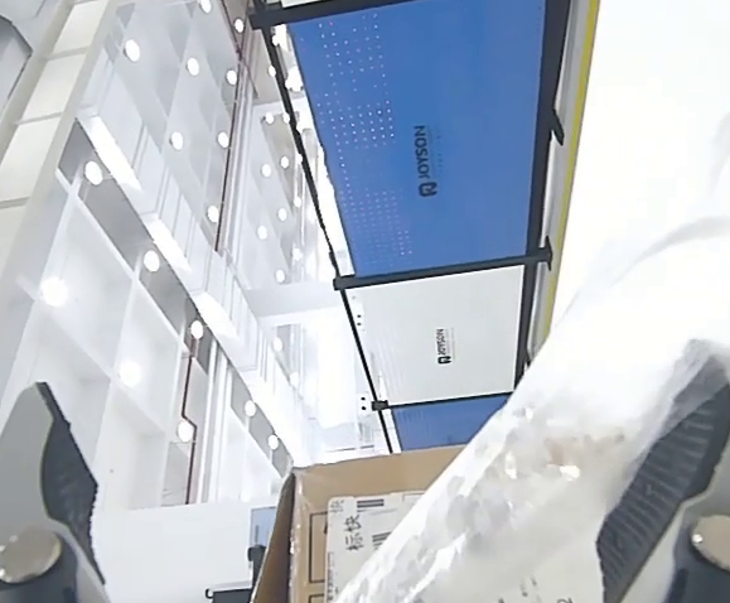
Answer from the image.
- Identify the one closer to the camera: the surface at (63, 550) or the surface at (535, 274).
- The surface at (63, 550)
- How far back from the lens is the surface at (480, 162)?
- 2.35 metres
- Which is nearer to us in this shot, the surface at (692, 410) or the surface at (377, 51)?
- The surface at (692, 410)
- What's the range from the camera to the surface at (310, 3)?
- 1.95 metres
